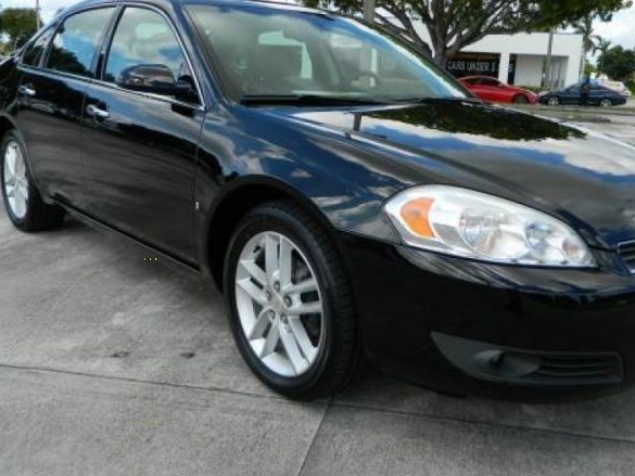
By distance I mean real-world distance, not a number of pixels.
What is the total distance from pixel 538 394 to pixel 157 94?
6.52 ft

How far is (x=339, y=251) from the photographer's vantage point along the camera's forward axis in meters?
2.17

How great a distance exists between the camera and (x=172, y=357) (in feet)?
9.38

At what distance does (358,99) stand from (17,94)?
8.08 feet

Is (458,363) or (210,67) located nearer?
(458,363)

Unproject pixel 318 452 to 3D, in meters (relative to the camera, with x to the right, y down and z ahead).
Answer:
(0.01, 0.69, 2.21)

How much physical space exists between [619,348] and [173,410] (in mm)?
1499

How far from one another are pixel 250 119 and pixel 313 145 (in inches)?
14.7

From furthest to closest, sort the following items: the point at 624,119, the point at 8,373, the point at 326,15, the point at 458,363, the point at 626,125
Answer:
the point at 624,119
the point at 626,125
the point at 326,15
the point at 8,373
the point at 458,363

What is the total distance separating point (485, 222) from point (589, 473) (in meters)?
0.86

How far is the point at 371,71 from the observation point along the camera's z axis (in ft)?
11.0

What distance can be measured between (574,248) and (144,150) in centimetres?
192

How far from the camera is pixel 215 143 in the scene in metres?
2.64

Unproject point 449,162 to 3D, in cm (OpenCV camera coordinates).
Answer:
(43, -25, 219)

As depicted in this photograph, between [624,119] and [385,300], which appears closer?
[385,300]

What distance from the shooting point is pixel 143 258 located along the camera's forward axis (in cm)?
412

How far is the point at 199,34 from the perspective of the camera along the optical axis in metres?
2.96

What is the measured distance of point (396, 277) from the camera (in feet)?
6.61

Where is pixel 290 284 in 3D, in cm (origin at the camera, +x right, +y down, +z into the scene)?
(-9, 16, 242)

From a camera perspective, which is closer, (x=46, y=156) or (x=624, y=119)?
(x=46, y=156)

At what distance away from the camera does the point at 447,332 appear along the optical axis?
199 centimetres

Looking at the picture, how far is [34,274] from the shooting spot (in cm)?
382

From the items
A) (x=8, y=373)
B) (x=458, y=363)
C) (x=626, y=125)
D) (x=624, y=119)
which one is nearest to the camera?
(x=458, y=363)
